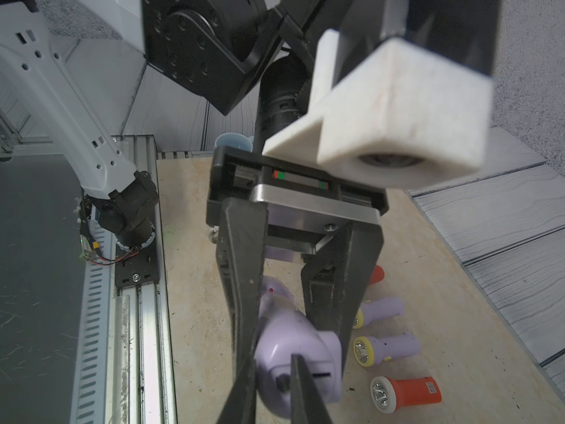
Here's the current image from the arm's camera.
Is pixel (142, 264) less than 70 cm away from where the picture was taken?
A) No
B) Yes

B)

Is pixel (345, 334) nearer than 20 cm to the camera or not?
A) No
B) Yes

B)

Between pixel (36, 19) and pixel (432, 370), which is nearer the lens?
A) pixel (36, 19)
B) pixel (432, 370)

A)

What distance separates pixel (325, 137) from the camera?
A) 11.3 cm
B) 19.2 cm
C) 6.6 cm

C)

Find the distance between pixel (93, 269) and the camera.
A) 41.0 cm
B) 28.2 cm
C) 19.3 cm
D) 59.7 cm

A)

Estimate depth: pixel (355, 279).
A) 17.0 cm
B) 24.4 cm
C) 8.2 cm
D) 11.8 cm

D)

